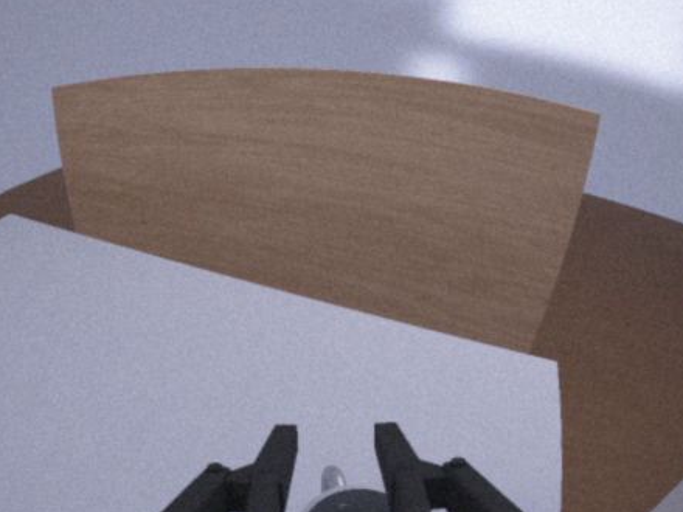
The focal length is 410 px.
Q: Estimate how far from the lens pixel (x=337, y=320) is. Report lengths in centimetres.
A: 50.0cm
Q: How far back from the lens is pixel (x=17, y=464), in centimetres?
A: 26.0cm
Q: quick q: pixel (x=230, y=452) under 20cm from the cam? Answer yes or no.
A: no
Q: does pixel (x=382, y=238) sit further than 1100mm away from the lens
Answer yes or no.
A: no
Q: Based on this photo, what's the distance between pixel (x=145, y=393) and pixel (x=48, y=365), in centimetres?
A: 14.4cm
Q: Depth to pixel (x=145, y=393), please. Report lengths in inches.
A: 14.5in
